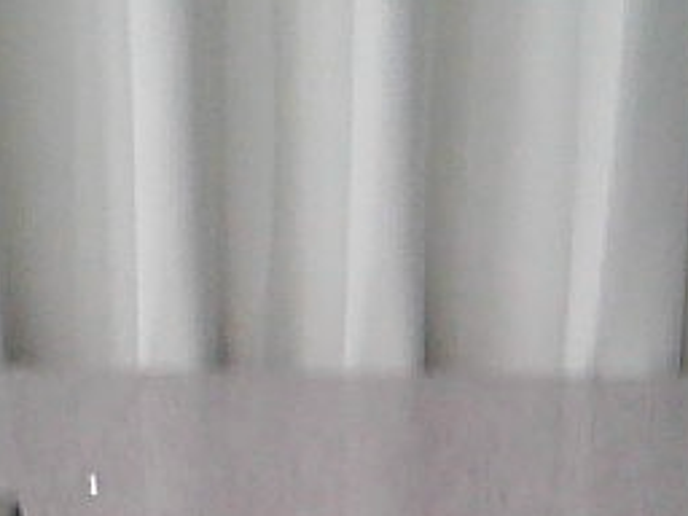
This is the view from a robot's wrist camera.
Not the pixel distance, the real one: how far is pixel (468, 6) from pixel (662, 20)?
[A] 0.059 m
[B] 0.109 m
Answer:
B
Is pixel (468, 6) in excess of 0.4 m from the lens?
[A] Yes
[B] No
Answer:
A
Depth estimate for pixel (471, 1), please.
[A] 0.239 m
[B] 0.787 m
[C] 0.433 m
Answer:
B
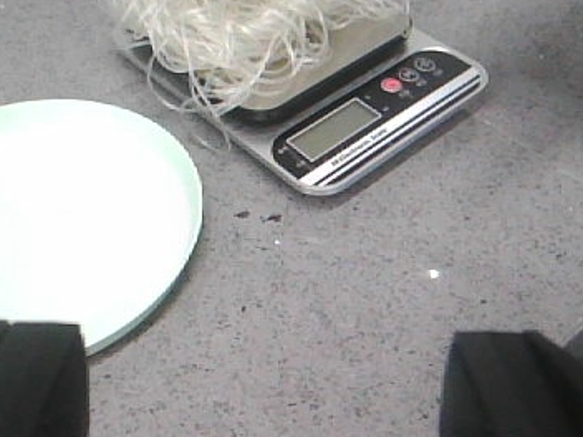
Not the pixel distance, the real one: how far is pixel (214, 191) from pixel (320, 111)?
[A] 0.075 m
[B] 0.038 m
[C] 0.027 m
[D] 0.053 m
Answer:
A
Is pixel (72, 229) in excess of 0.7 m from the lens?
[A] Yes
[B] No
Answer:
B
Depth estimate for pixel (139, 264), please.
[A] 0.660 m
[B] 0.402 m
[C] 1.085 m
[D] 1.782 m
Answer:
B
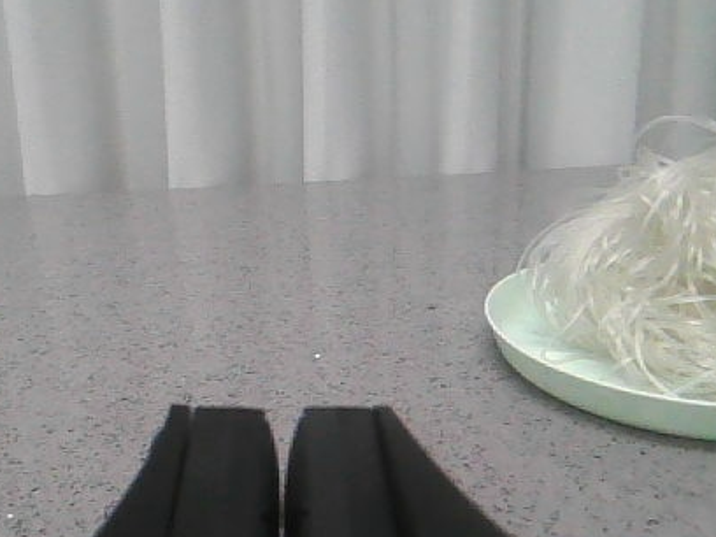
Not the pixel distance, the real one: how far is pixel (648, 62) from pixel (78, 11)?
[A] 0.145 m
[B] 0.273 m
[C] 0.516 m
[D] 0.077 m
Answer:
C
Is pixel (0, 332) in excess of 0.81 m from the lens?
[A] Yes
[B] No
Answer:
B
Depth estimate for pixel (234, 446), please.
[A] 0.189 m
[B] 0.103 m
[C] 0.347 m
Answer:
B
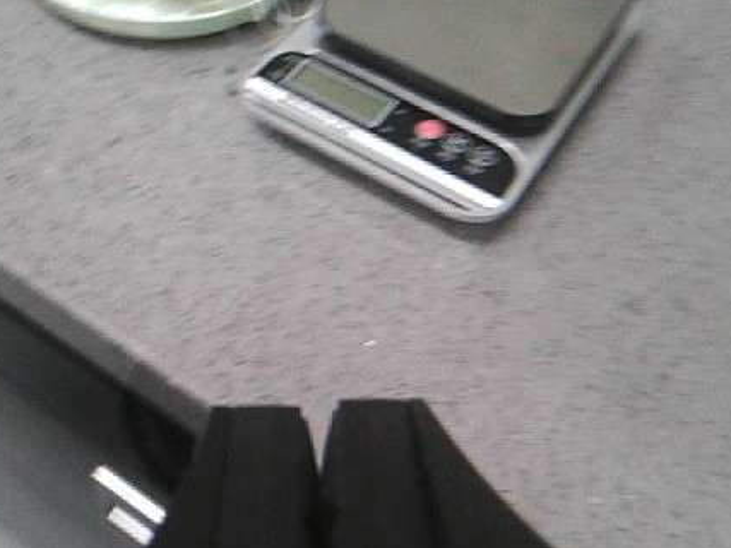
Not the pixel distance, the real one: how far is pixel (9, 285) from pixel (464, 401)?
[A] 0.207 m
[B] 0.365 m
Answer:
A
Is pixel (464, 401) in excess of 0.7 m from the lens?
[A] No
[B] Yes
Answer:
A
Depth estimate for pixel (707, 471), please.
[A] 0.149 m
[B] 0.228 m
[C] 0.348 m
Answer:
C
